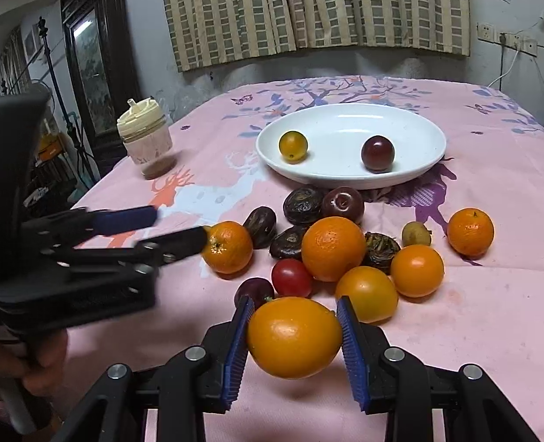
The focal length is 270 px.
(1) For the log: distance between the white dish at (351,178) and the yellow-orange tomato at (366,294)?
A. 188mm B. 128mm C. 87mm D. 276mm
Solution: B.
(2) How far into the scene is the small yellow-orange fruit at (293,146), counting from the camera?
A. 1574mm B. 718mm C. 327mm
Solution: C.
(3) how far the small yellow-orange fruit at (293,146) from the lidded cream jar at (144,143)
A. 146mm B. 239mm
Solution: B.
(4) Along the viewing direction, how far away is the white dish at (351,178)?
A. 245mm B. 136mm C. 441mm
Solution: A.
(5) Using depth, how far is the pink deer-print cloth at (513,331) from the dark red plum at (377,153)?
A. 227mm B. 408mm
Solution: A.
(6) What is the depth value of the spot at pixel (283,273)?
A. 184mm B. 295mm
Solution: A.
